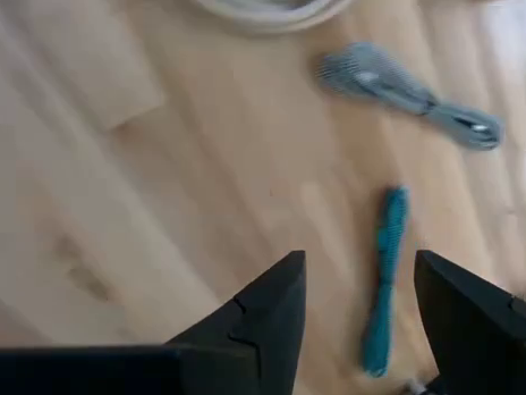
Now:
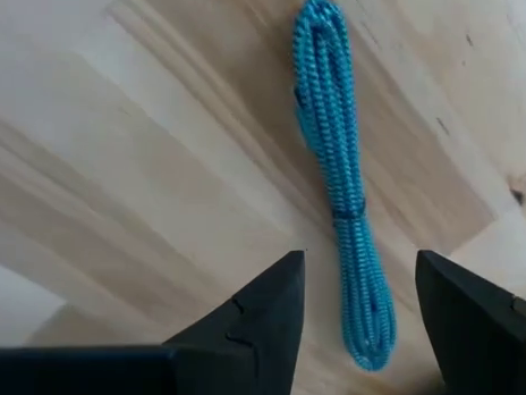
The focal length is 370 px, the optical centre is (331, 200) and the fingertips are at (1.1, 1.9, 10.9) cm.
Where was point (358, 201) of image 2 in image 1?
[394, 273]
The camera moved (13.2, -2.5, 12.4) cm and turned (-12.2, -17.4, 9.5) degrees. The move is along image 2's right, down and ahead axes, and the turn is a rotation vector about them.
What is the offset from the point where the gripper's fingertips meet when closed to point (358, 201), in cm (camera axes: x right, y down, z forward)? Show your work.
Same point in image 1: (394, 273)
Lens distortion: small
Corrected for the turn = (394, 273) rotated by (12.2, 17.4, -9.5) degrees = (524, 174)
Shift in x = 524 − 358 = 166 px
Pixels from centre = 524 − 331 = 193 px
Depth = (focal length × move right − pixels from centre × move ahead) ÷ shift = (370 × 13.2 − 193 × 12.4) ÷ 166 = (4884 − 2393.2) ÷ 166 = 2490.8 ÷ 166 = 15.0 cm
Right of the camera = (x − centre x) × depth ÷ focal length = (358 − 331) × 15.0 ÷ 370 = 1.1 cm
Down from the camera = (y − centre y) × depth ÷ focal length = (201 − 200) × 15.0 ÷ 370 = 0.0 cm
From the fingertips = (right, down, depth) − fingertips = (1.1, 0.0, 15.0) − (1.1, 1.9, 10.9) = (0.0, -1.9, 4.1) cm
If I closed now, would that point be between the fingertips? no
